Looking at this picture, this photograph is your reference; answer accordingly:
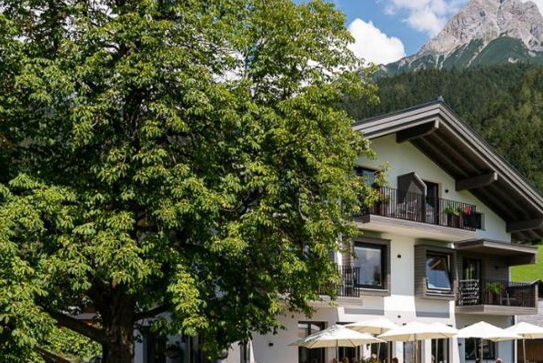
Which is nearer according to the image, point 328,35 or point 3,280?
point 3,280

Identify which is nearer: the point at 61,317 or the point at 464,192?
the point at 61,317

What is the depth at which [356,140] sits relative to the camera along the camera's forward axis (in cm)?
1783

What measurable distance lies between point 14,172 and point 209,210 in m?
3.85

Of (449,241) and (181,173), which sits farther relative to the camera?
(449,241)

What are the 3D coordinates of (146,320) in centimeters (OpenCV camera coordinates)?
(-402, 451, 2374)

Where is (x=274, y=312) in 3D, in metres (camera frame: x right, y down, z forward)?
(0.07, 2.92, 16.22)

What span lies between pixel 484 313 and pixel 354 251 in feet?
25.2

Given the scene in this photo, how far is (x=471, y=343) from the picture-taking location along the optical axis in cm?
3078

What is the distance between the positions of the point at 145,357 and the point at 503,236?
16038 mm

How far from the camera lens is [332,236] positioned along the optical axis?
15.9 m

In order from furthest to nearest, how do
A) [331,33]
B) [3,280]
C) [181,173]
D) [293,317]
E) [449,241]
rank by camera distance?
1. [449,241]
2. [293,317]
3. [331,33]
4. [181,173]
5. [3,280]

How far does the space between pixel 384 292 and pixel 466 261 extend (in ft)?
18.7

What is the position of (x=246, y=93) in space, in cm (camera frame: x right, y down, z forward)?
(-51, -187, 1590)

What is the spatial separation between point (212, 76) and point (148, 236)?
142 inches

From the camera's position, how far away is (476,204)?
30.7m

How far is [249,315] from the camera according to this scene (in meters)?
16.0

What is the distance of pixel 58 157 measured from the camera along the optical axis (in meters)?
15.2

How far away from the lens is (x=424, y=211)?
28.0 m

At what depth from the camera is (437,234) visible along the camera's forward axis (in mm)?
27950

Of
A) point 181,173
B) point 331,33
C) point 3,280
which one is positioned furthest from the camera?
point 331,33

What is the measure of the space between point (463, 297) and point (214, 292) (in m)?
16.5

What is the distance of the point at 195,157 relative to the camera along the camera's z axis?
1523 cm
